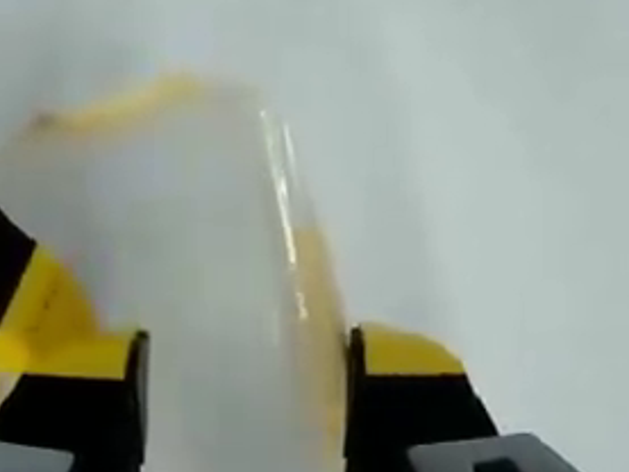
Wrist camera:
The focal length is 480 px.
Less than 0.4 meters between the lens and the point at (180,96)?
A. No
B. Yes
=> B
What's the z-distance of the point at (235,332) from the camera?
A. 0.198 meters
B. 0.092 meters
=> A
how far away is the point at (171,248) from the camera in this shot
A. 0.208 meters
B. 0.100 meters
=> A
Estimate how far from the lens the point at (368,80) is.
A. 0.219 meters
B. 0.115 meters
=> A
